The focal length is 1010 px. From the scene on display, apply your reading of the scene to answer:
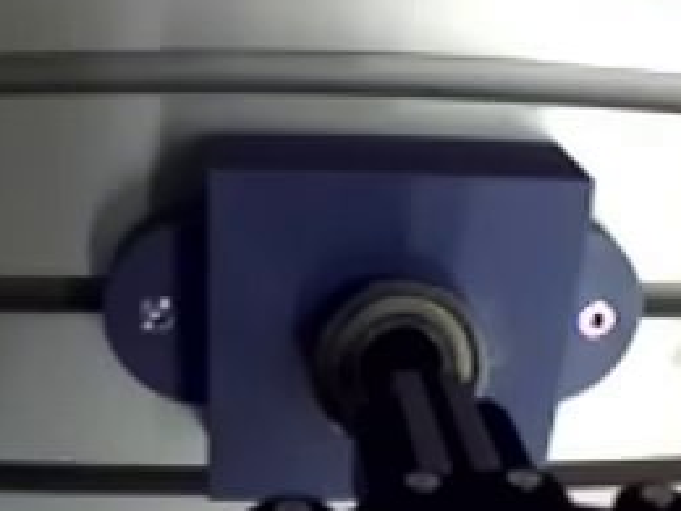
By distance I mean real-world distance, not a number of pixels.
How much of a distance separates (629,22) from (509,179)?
4.9 cm

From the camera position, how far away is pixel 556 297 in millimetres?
199

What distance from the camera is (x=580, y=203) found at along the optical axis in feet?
0.63

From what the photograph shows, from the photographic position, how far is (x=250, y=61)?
8.06 inches

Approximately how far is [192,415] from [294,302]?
0.05 meters

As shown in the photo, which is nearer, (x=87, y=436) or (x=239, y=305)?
(x=239, y=305)

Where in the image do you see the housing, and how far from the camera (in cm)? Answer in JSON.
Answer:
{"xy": [297, 245], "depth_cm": 19.0}

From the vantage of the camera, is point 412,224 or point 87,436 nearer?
point 412,224

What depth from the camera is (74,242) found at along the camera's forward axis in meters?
0.21

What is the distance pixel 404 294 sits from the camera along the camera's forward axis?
19.2 cm

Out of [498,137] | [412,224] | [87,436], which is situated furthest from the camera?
[87,436]

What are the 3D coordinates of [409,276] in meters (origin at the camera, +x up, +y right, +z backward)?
(-0.004, 0.013, -0.194)

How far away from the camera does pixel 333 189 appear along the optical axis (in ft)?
0.61

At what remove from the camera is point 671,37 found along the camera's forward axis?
0.678 ft

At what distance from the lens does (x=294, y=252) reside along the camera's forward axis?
0.624 ft

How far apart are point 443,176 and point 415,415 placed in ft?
0.16

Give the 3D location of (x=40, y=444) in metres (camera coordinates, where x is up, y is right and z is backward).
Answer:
(-0.045, -0.071, -0.230)

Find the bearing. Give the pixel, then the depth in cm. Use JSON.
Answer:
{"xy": [402, 302], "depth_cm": 19.1}

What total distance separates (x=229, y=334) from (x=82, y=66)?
2.50 inches
